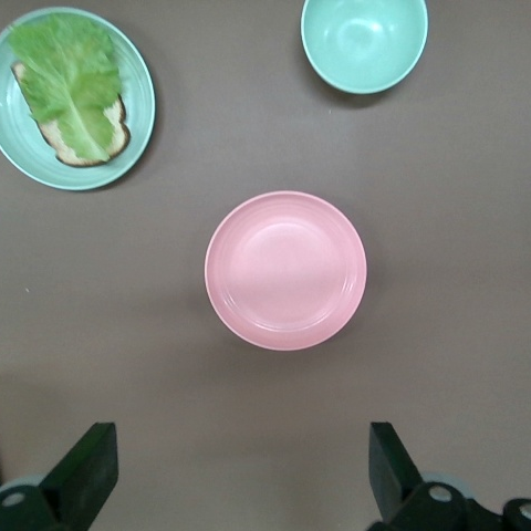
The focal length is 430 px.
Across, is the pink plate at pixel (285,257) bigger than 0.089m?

yes

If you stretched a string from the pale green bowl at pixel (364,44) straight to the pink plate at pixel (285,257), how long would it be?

~0.266m

